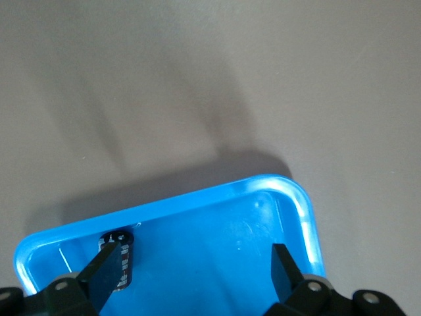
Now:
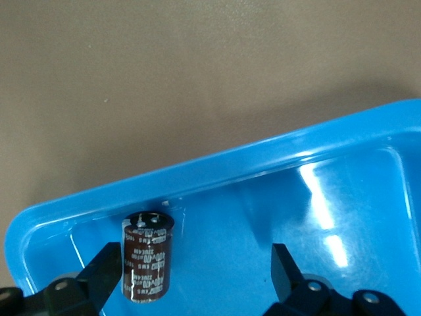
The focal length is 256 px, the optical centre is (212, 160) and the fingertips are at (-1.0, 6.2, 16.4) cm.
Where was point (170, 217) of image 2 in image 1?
[131, 234]
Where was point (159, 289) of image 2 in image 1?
[124, 282]
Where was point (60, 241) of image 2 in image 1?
[52, 253]
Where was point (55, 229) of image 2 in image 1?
[50, 246]
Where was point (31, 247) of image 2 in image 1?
[33, 259]
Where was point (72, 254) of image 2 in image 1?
[61, 261]
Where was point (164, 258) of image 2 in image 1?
[127, 263]
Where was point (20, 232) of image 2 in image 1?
[25, 251]
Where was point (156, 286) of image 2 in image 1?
[123, 280]
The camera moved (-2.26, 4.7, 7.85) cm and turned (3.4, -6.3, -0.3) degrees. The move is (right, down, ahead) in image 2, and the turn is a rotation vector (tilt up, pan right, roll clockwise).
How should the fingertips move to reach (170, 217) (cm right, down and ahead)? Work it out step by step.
Same point in image 1: (131, 234)
Lens distortion: small
Corrected for the turn = (131, 234) rotated by (-3.4, 6.3, 0.3) degrees = (159, 248)
Disparity in y = 248 - 217 = 31 px
Pixels from centre = 248 - 160 = 88 px
Depth = (focal length * move down - pixels from centre * move ahead) / disparity = (256 * 4.7 - 88 * 7.85) / 31 = (1203.2 - 690.8) / 31 = 512.4 / 31 = 16.5 cm
Right of the camera = (x - centre x) * depth / focal length = (170 - 212) * 16.5 / 256 = -2.7 cm
Down from the camera = (y - centre y) * depth / focal length = (217 - 160) * 16.5 / 256 = 3.7 cm
From the fingertips = (right, down, depth) - fingertips = (-2.7, 3.7, 16.5) - (-1.0, 6.2, 16.4) = (-1.7, -2.5, 0.1) cm
Between the fingers? no
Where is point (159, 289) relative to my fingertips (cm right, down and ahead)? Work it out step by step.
Same point in image 1: (124, 282)
Lens distortion: small
Corrected for the turn = (124, 282) rotated by (-3.4, 6.3, 0.3) degrees = (152, 297)
Disparity in y = 297 - 289 = 8 px, too small to triangulate
Depth: about 14.7 cm
Right of the camera = (x - centre x) * depth / focal length = (159 - 212) * 14.7 / 256 = -3.0 cm
Down from the camera = (y - centre y) * depth / focal length = (289 - 160) * 14.7 / 256 = 7.4 cm
From the fingertips = (right, down, depth) - fingertips = (-3.0, 7.4, 14.7) - (-1.0, 6.2, 16.4) = (-2.0, 1.2, -1.7) cm
Between the fingers? maybe
